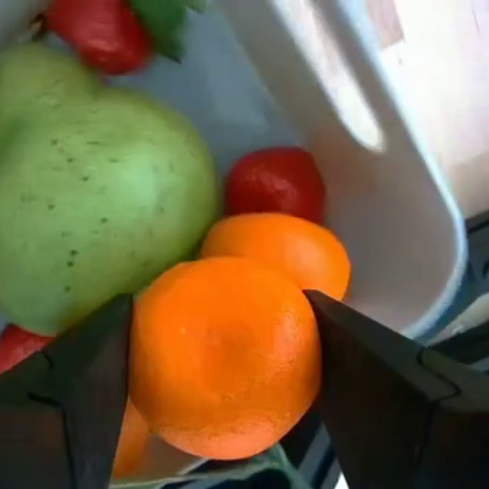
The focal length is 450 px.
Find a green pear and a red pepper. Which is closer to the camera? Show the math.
Green pear: pixel (94, 211), depth ≈ 10.4 cm
Red pepper: pixel (97, 25), depth ≈ 13.5 cm
Compare the depths: 10.4 < 13.5
Closer to the camera: green pear
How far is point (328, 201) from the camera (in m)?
0.162
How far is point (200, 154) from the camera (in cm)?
12.0
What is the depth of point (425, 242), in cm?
11.4
